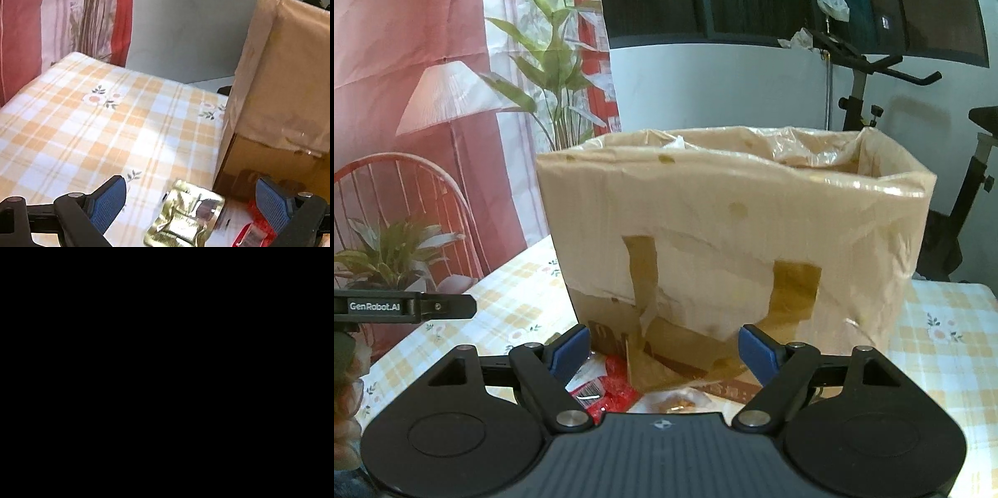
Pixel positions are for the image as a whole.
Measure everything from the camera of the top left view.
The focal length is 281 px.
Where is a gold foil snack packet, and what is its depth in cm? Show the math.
Pixel: (182, 222)
Endpoints: (160, 210), (211, 233)
Apparent span = √((211 − 160)² + (233 − 210)²) = 56 px
Real span ≈ 5.6 cm
Distance from the camera = focal length × real span ÷ apparent span = 281 × 5.6 ÷ 56 = 28.1 cm
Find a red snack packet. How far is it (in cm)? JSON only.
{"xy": [252, 239], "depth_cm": 26.7}
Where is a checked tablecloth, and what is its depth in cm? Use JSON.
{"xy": [65, 131], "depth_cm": 34.4}
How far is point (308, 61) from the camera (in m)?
0.21
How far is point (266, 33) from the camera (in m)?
0.22
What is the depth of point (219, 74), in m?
1.65
